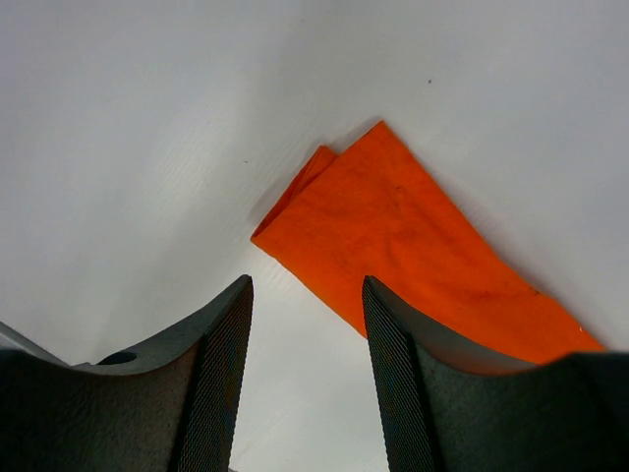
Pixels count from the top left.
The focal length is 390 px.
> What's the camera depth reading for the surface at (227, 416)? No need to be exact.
roughly 10 cm
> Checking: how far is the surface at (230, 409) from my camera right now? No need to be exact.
roughly 11 cm
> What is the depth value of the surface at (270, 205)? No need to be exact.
roughly 32 cm
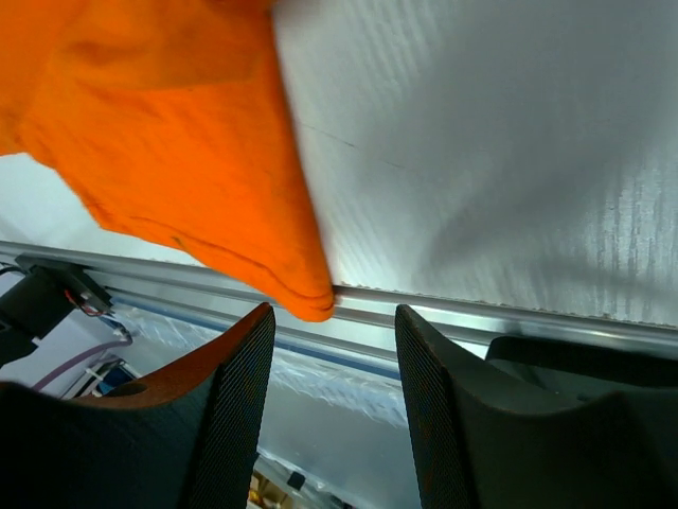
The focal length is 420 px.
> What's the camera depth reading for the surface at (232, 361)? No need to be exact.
roughly 9 cm
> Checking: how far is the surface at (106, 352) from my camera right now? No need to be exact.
roughly 79 cm
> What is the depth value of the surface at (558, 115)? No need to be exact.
roughly 8 cm
